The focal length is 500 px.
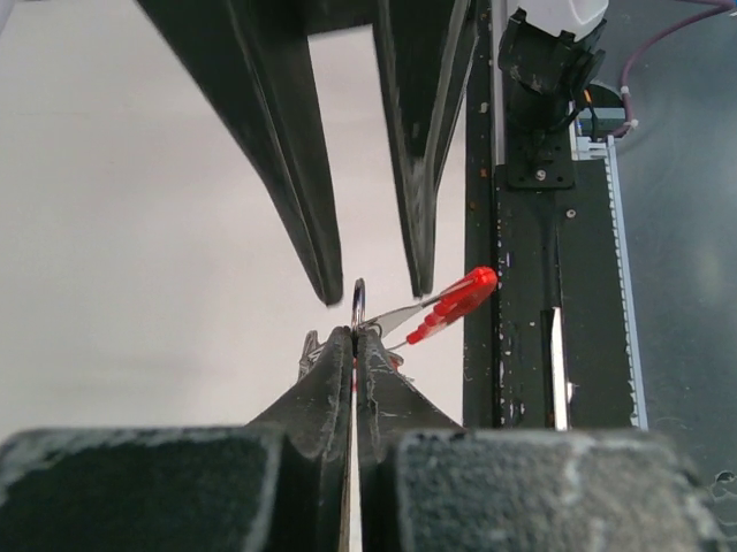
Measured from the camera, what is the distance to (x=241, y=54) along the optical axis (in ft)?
0.309

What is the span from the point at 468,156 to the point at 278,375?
1.075ft

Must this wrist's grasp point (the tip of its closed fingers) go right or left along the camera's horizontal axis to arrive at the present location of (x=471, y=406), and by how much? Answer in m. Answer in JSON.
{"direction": "right", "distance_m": 0.102}

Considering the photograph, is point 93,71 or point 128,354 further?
point 93,71

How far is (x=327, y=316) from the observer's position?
1.711ft

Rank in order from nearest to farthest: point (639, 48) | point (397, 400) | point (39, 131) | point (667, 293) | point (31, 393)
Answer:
1. point (397, 400)
2. point (667, 293)
3. point (31, 393)
4. point (639, 48)
5. point (39, 131)

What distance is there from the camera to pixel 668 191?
20.64 inches

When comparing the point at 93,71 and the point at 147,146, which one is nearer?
the point at 147,146

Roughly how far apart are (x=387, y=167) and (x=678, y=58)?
36.9 centimetres

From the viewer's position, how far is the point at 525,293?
501mm

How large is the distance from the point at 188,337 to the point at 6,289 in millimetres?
250

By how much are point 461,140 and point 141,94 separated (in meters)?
0.440

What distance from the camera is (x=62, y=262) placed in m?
0.586

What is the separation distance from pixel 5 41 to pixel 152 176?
0.394 meters

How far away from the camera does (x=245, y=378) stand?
50.7cm

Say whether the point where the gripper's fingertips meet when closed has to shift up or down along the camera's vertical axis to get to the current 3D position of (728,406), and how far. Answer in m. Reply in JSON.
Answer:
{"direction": "down", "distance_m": 0.098}

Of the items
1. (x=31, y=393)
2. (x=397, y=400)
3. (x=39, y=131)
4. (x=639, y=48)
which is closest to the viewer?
(x=397, y=400)

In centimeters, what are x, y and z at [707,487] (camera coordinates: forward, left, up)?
(41.9, -28.7, -17.9)

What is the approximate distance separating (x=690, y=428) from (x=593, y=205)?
23.3cm

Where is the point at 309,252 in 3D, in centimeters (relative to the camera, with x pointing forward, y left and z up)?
(12.2, 1.5, 0.6)

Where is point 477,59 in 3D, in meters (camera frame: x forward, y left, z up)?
(0.634, -0.139, 0.278)

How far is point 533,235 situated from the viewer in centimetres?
52.4

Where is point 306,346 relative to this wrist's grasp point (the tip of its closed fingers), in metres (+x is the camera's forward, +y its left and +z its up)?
(0.353, 0.059, -0.054)

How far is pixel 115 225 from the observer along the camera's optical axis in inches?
23.51

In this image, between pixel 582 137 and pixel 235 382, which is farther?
pixel 582 137

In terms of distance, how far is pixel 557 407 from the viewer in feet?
1.502

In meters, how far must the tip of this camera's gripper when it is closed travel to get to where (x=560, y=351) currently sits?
0.381
